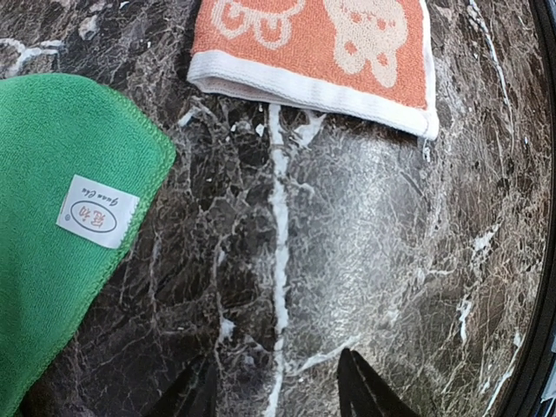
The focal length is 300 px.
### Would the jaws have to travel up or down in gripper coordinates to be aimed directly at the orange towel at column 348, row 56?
Up.

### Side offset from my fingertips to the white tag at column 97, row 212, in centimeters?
Left by 7.5 cm.

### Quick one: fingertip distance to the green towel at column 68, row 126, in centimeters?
13.3 cm.

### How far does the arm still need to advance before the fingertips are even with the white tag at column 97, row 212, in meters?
0.038 m.

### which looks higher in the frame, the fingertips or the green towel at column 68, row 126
The green towel at column 68, row 126.

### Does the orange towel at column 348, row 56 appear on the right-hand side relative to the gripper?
Yes.

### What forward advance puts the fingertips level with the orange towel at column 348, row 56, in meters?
0.083 m.

